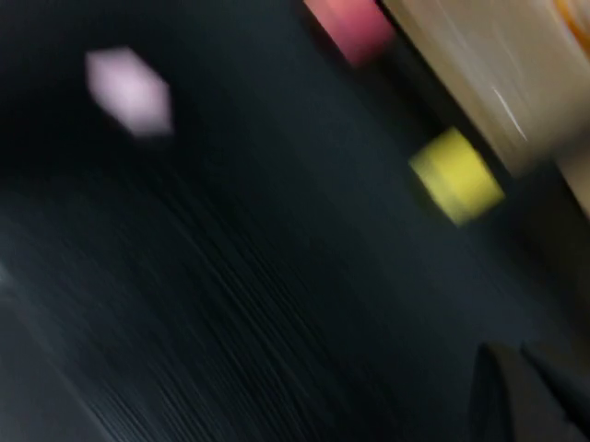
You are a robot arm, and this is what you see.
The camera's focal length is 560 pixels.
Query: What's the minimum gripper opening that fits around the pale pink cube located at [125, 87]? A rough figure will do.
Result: 5 cm
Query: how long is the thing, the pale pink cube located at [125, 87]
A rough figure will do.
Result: 10 cm
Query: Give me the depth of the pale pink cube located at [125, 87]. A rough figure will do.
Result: 48 cm
